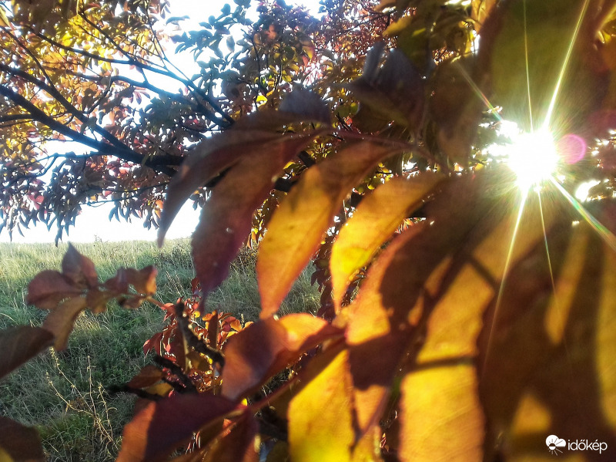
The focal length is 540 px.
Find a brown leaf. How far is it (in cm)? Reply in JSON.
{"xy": [308, 219], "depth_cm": 21.4}
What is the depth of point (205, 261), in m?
0.206
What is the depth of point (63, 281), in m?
0.301
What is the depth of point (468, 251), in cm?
18.2
